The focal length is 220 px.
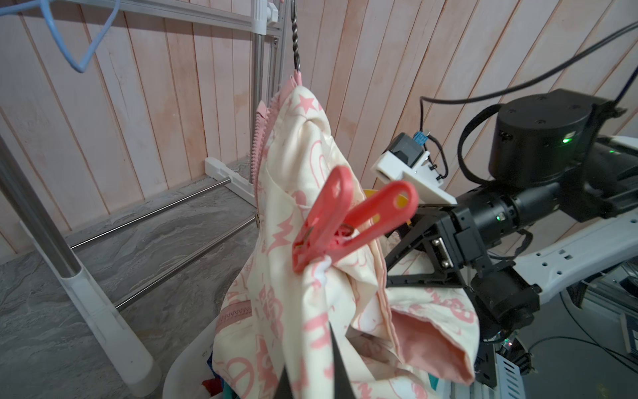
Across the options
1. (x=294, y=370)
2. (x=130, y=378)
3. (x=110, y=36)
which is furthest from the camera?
(x=110, y=36)

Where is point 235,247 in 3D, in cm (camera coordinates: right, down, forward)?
(-16.8, 8.8, 48.5)

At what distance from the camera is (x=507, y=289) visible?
354 millimetres

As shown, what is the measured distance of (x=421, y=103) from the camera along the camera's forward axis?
0.595m

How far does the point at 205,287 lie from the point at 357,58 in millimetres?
677

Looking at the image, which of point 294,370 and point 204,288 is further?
point 204,288

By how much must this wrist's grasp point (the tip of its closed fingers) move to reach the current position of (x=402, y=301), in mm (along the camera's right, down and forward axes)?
(75, 26, 93)

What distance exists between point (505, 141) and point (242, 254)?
0.450m

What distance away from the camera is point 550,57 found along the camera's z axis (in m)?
0.472

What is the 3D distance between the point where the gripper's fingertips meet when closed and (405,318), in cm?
12.1

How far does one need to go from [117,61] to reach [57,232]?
12.75 inches

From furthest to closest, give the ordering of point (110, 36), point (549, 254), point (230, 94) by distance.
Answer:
point (230, 94) > point (110, 36) > point (549, 254)

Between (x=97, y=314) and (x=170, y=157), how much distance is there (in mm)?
391

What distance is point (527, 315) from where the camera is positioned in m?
0.346

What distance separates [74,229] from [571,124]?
756 millimetres

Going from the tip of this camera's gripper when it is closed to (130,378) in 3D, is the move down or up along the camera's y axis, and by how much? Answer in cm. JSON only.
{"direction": "down", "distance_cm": 14.2}

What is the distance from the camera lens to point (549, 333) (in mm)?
472

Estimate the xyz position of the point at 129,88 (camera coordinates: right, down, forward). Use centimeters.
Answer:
(-37.9, -22.2, 45.8)

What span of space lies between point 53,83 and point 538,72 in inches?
36.81

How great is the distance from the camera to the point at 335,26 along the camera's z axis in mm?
646

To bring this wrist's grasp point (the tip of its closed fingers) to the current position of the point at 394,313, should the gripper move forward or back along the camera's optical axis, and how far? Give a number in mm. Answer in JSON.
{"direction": "forward", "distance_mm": 89}

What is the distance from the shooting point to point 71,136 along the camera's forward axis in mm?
413

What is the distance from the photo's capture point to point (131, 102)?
0.472 meters

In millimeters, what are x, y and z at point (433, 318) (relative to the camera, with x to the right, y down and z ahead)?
(91, 82, 170)

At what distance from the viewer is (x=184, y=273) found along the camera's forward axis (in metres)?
0.417

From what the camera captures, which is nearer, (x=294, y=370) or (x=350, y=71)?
(x=294, y=370)
